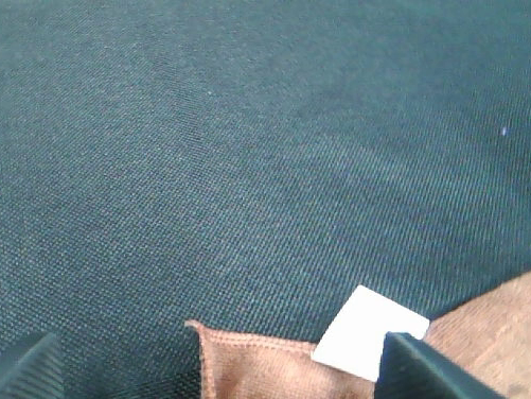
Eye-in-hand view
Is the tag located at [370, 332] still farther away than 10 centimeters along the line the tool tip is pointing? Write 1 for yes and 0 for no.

0

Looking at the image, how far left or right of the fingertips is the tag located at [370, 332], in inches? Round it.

Something like 2 inches right.

